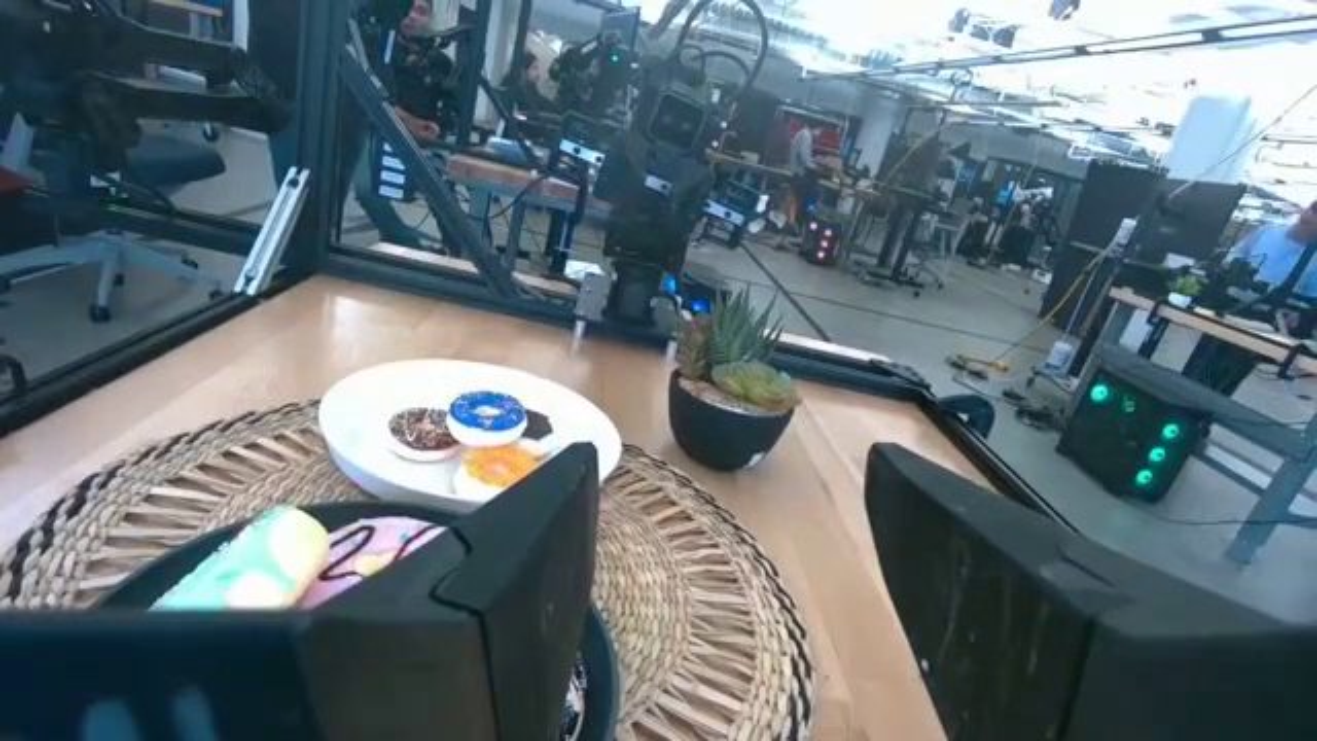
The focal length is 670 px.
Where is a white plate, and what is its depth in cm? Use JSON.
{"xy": [396, 387], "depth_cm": 48.1}
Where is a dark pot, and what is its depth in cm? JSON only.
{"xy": [725, 439], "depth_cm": 51.1}
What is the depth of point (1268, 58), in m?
3.907
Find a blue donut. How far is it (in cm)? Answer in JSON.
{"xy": [486, 410], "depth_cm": 42.5}
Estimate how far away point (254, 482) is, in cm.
37.1
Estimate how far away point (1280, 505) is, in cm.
286.2
